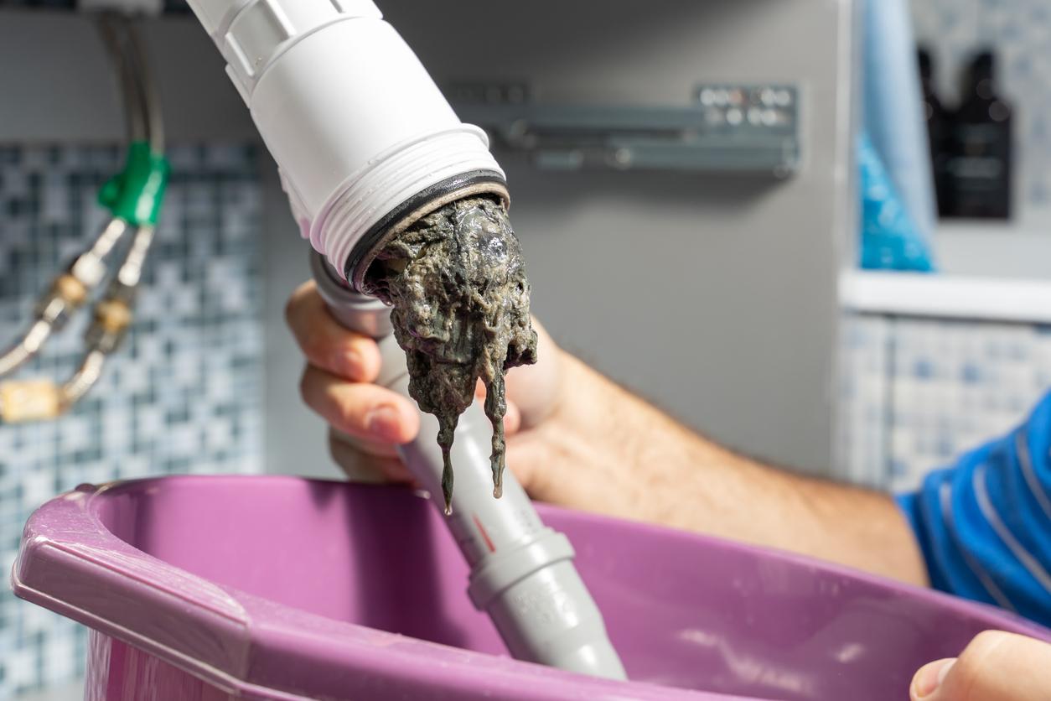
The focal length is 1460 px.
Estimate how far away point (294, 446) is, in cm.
101.3
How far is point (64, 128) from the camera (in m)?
0.786
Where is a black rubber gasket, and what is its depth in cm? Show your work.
Location: (411, 208)
Edges: (344, 267), (493, 170)
Size in pixels = sqrt((493 - 344)**2 + (267 - 170)**2) = 178 px
Actual size ~ 5.4 cm
Depth = focal length * actual size / size in pixels = 1460 * 5.4 / 178 = 44.3 cm
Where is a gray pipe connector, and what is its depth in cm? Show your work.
Location: (489, 522)
Edges: (313, 251), (591, 674)
Size in pixels = sqrt((591 - 313)**2 + (674 - 251)**2) = 506 px
Actual size ~ 18.7 cm
Depth = focal length * actual size / size in pixels = 1460 * 18.7 / 506 = 54.0 cm
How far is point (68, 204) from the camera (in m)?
0.873
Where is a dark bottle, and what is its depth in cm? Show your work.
Location: (980, 148)
Edges: (977, 215), (984, 52)
Size in pixels = sqrt((984 - 977)**2 + (215 - 52)**2) = 163 px
Actual size ~ 17.9 cm
Depth = focal length * actual size / size in pixels = 1460 * 17.9 / 163 = 160.3 cm
